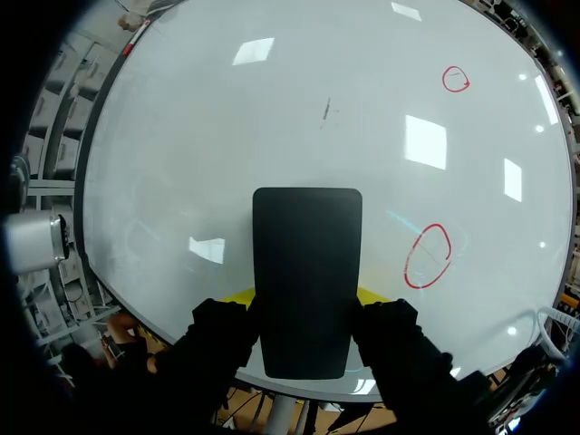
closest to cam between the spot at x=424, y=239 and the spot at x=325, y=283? The spot at x=325, y=283, it seems.
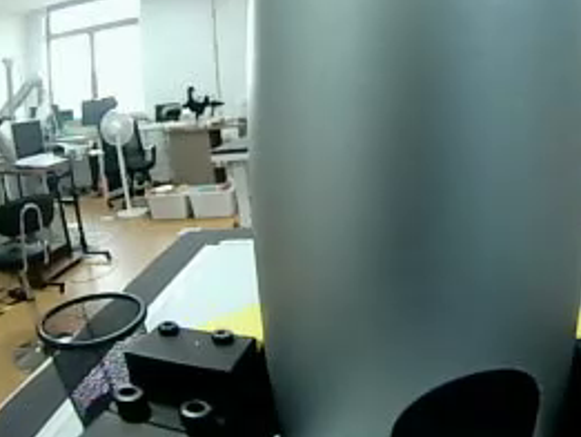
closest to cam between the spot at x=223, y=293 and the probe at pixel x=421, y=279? The probe at pixel x=421, y=279, it seems.
